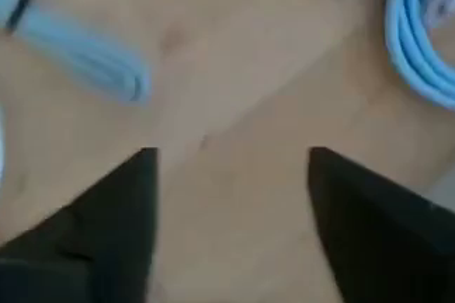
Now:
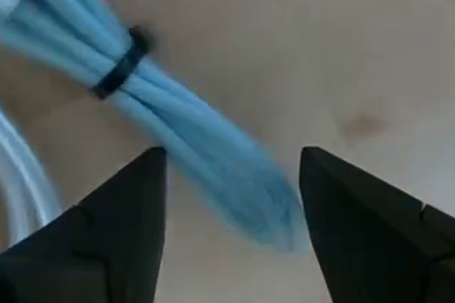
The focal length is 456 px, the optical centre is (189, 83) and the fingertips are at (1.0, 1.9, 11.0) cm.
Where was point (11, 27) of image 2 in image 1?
out of view
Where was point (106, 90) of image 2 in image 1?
[10, 30]
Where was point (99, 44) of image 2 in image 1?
out of view
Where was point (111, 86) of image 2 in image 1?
[12, 27]
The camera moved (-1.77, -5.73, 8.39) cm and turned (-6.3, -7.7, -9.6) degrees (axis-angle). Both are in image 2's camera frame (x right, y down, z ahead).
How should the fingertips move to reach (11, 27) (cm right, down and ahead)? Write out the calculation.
In image 1: out of view, so can't triangulate
Depth by eye ≈ 9.3 cm
Right of the camera = (x - centre x) * depth / focal length = (11 - 189) * 9.3 / 456 = -3.6 cm
Down from the camera = (y - centre y) * depth / focal length = (27 - 83) * 9.3 / 456 = -1.1 cm
From the fingertips = (right, down, depth) - fingertips = (-3.6, -1.1, 9.3) - (1.0, 1.9, 11.0) = (-4.6, -3.0, -1.7) cm
If I closed now, would that point be between the fingertips? no
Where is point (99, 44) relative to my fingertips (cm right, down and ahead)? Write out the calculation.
In image 1: out of view, so can't triangulate
Depth by eye ≈ 9.6 cm
Right of the camera = (x - centre x) * depth / focal length = (99 - 189) * 9.6 / 456 = -1.9 cm
Down from the camera = (y - centre y) * depth / focal length = (44 - 83) * 9.6 / 456 = -0.8 cm
From the fingertips = (right, down, depth) - fingertips = (-1.9, -0.8, 9.6) - (1.0, 1.9, 11.0) = (-2.9, -2.7, -1.4) cm
If I closed now, would that point be between the fingertips? no
